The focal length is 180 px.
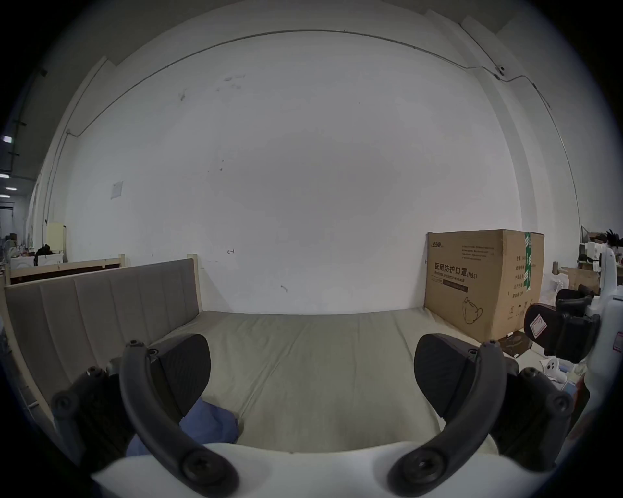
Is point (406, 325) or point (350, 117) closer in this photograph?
point (406, 325)

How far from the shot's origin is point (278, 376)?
1.650 ft

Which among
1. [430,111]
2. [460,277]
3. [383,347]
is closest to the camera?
[383,347]

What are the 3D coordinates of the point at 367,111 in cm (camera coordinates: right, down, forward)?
(39.1, -98.2, 103.0)

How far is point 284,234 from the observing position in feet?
3.50

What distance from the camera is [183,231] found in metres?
1.07

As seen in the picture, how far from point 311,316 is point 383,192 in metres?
0.87

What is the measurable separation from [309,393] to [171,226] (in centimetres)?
131.5

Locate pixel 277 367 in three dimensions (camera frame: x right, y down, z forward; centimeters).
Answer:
(-12.0, 41.2, 55.5)

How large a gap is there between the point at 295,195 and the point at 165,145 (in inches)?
48.33

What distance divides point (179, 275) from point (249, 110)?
1201 millimetres

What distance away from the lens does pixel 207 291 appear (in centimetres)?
107.9

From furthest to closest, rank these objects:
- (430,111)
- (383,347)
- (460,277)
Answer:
1. (430,111)
2. (460,277)
3. (383,347)

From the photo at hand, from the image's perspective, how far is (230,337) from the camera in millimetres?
749

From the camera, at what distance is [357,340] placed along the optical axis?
0.74m

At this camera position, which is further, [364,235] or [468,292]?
[364,235]

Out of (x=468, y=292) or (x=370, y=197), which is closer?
(x=468, y=292)

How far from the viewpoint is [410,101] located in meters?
1.01

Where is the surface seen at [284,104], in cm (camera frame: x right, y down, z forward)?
(-19.4, -102.9, 103.2)

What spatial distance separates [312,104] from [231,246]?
111.2 centimetres

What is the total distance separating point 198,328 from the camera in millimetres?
792

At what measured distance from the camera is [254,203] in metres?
1.06

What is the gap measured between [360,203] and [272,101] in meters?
0.98
